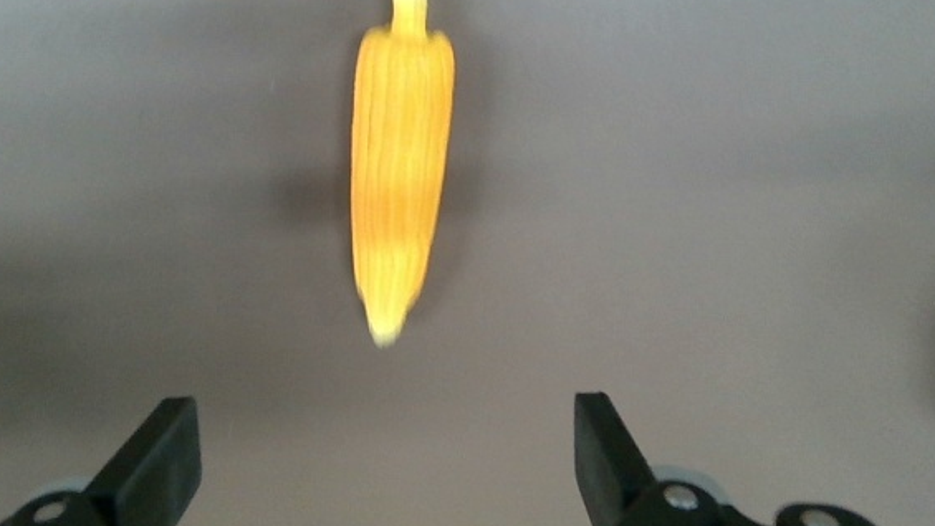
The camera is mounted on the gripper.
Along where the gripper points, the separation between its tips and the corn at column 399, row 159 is 172 mm.
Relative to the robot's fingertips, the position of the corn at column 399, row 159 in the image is higher.
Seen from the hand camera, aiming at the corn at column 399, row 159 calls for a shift up.
